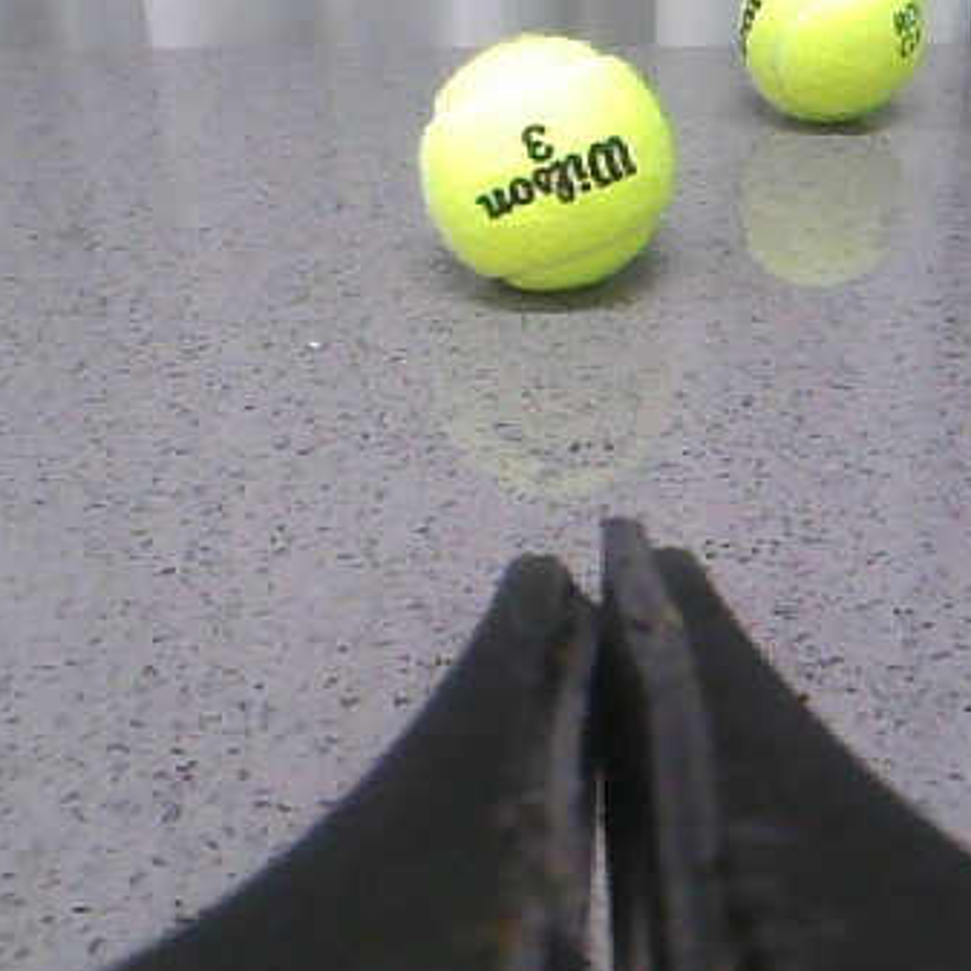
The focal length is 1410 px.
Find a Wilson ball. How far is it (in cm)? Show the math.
Position in the image: (548, 162)
Opposite edges: (427, 121), (665, 207)
Apparent size = √((665 − 427)² + (207 − 121)²) = 253 px
True size ≈ 6.8 cm
Depth = focal length × true size / apparent size = 1410 × 6.8 / 253 = 37.9 cm
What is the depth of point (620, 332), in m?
0.369
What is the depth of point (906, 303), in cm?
38.2
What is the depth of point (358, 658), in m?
0.250
